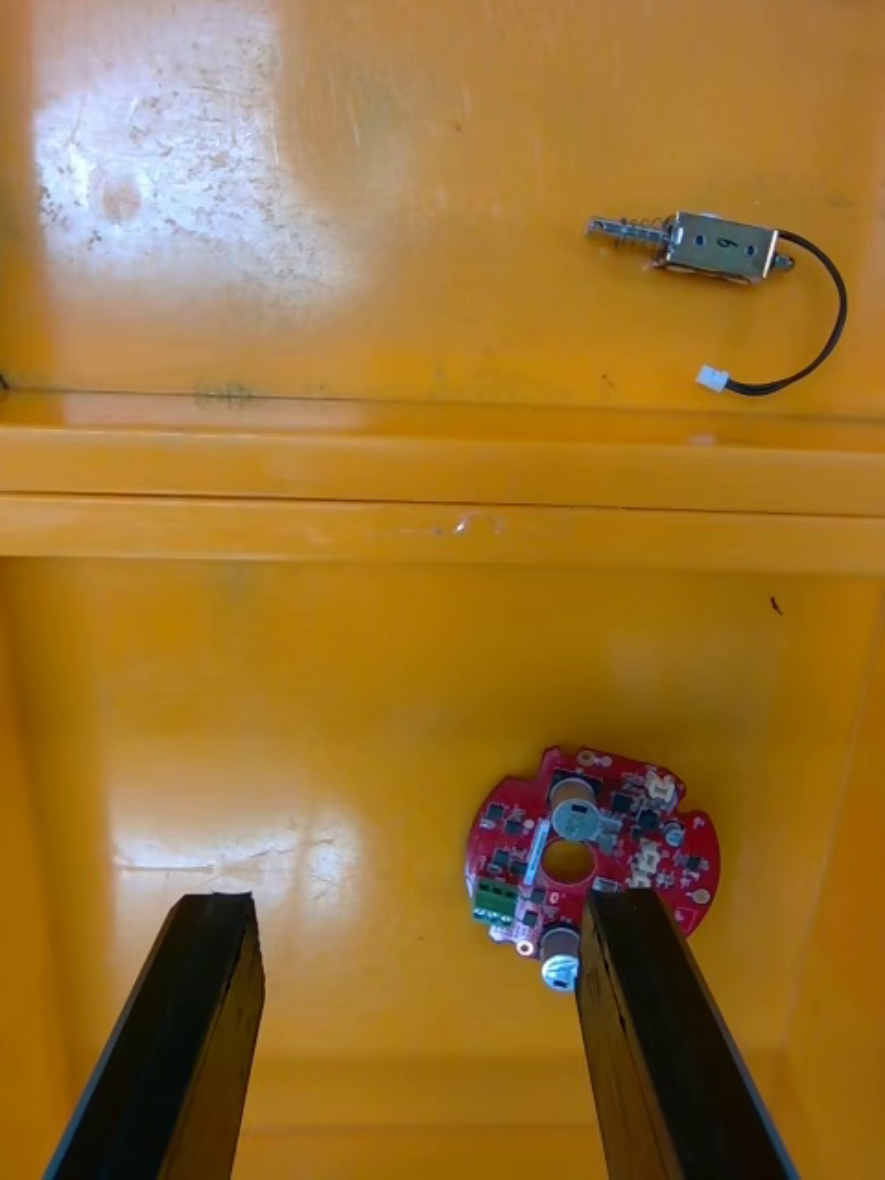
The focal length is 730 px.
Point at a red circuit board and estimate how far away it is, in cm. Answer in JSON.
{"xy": [644, 830], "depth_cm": 25.5}
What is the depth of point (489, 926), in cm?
28.1
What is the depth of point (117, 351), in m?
0.22
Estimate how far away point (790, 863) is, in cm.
28.1
